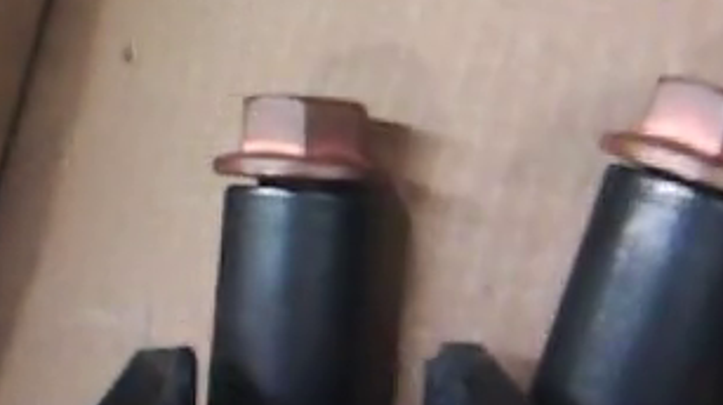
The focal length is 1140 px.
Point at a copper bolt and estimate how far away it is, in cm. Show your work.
Position in the image: (295, 137)
Opposite edges: (242, 135), (367, 139)
Apparent span = √((367 − 242)² + (139 − 135)²) = 125 px
Actual span ≈ 1.3 cm
Depth = focal length × actual span ÷ apparent span = 1140 × 1.3 ÷ 125 = 11.9 cm
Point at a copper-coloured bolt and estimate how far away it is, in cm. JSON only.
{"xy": [705, 135], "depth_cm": 10.4}
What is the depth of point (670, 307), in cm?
10.3
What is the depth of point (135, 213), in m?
0.144
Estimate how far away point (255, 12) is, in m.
0.141
